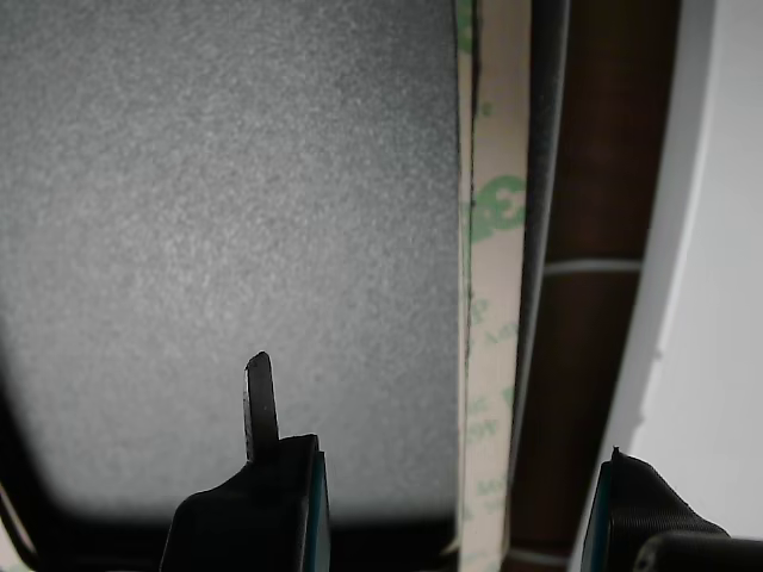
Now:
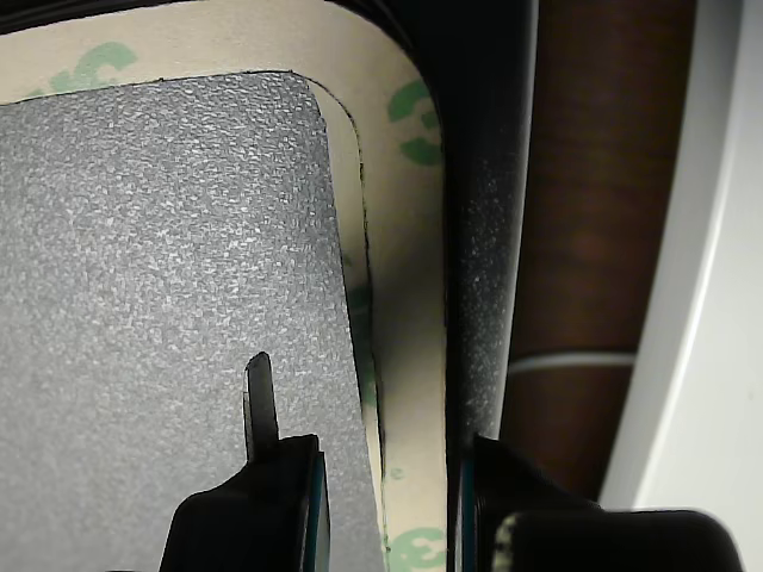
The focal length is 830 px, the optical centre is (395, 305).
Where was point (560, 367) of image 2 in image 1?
[578, 273]
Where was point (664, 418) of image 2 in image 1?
[690, 204]
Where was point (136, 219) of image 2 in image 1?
out of view
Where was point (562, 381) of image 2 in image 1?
[579, 288]
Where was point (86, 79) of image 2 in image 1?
out of view
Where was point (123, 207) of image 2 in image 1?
out of view
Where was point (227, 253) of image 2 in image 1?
out of view
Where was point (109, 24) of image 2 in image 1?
out of view
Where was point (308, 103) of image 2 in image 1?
out of view
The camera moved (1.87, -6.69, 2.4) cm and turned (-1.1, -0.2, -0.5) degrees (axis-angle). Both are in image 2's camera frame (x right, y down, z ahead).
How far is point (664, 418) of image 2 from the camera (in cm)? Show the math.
Same point in image 1: (690, 204)
Lens distortion: too large to triangulate
Depth by eye ≈ 21.6 cm
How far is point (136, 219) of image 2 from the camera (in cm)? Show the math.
Same point in image 1: out of view, so can't triangulate
Depth by eye ≈ 13.8 cm
